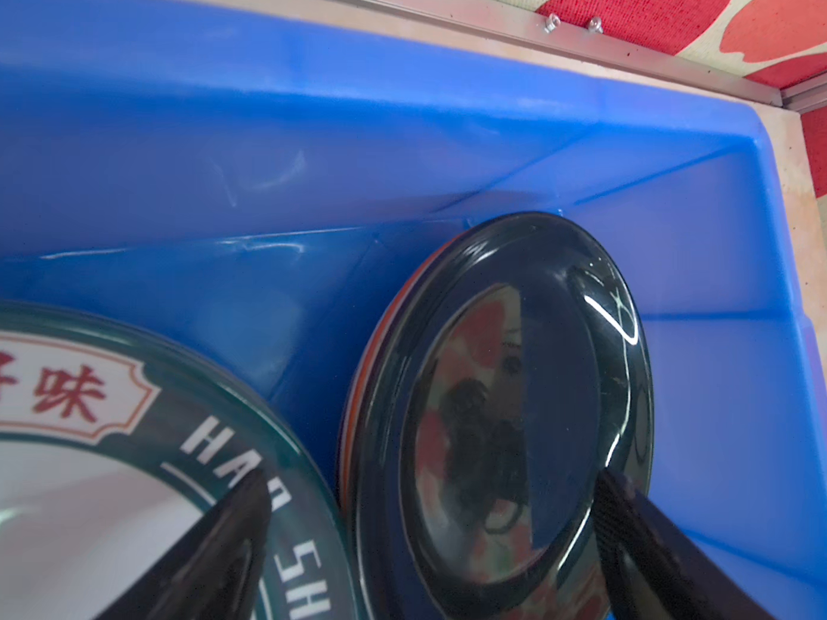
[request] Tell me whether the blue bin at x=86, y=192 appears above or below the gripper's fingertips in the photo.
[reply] above
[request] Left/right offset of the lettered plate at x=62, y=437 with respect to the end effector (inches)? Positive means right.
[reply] -3.2
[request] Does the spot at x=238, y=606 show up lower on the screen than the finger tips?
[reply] yes
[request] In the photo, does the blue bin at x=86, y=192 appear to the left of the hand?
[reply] yes
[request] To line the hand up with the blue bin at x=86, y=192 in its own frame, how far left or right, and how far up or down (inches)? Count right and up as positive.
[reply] [-2.6, 2.5]
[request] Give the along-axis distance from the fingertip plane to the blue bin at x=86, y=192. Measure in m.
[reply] 0.014
